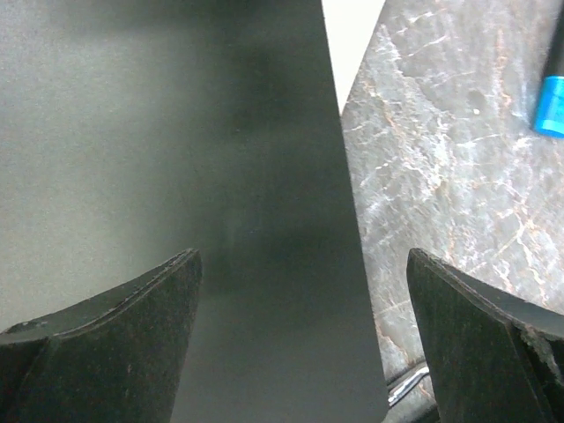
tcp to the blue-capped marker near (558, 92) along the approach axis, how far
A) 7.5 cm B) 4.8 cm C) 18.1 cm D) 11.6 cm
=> D)
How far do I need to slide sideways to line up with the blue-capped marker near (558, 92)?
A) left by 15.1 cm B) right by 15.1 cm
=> B)
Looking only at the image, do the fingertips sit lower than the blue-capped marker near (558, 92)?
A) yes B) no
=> A)
